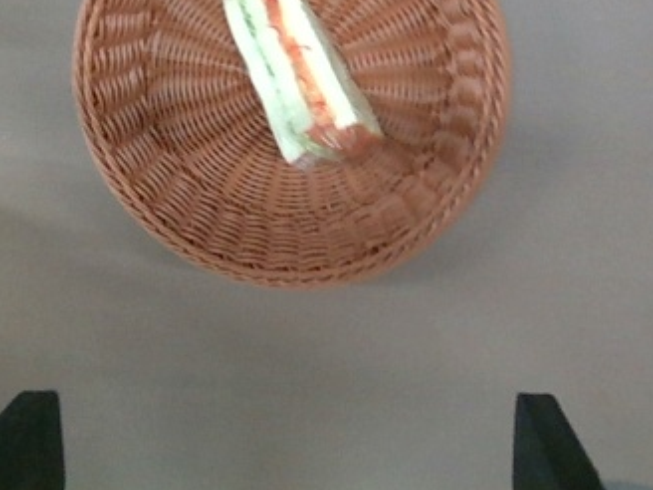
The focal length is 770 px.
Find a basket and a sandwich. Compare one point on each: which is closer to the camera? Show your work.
Basket: pixel (156, 176), depth: about 56.2 cm
Sandwich: pixel (295, 62), depth: about 47.2 cm
Compare the depths: 47.2 < 56.2
Closer to the camera: sandwich
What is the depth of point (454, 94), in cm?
54.8
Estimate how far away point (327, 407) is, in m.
0.638
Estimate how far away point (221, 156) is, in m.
0.575
